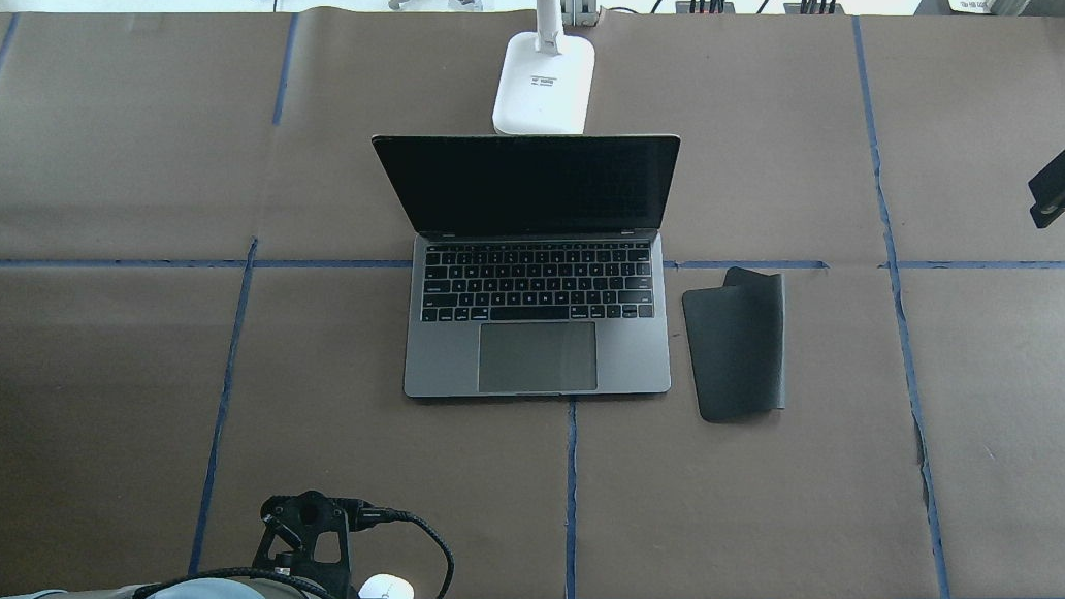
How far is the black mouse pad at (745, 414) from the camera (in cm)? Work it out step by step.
Physical span ≈ 9.0 cm
Endpoints: (706, 421), (784, 408)
Span in the image = √((784 − 706)² + (421 − 408)²) = 79 px
Focal length ≈ 720 px
Depth = focal length × physical span / span in the image = 720 × 9.0 / 79 = 82.0 cm
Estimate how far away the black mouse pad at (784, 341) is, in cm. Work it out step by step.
Physical span ≈ 16.5 cm
Endpoints: (784, 274), (784, 408)
Span in the image = 408 − 274 = 134 px
Depth = focal length × physical span / span in the image = 720 × 16.5 / 134 = 88.7 cm
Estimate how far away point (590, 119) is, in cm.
97.6
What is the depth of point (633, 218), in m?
0.904
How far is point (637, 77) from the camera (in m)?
1.002
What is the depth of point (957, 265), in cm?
90.0
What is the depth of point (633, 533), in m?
0.785
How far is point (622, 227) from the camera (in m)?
0.902
